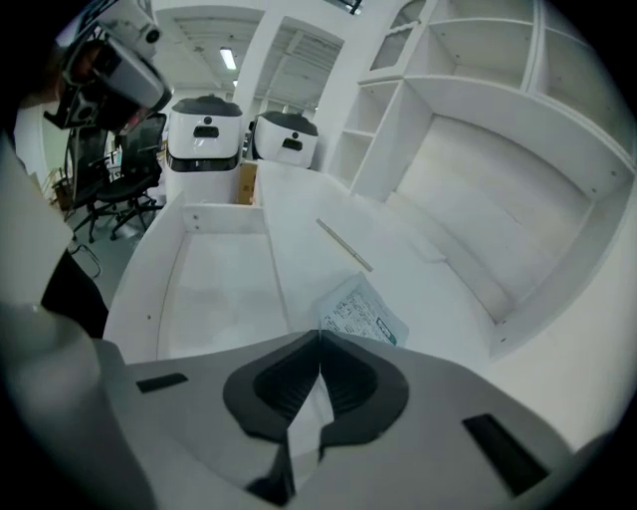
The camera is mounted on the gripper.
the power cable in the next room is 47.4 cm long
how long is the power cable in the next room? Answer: it's 47.4 cm long.
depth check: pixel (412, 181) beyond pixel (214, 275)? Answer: Yes
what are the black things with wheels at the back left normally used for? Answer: they're office chairs, used for sitting on.
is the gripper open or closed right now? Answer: it looks closed, or nearly so, with its tips close together.
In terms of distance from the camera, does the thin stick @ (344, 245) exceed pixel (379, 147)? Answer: No
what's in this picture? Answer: a fisheye view from a gripper over a white surface with a printed packet and a thin stick on it, next to white shelves, with black chairs and white machines further back.
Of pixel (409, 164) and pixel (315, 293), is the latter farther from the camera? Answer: No
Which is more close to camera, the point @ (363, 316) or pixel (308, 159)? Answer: The point @ (363, 316)
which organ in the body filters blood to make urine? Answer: the kidneys
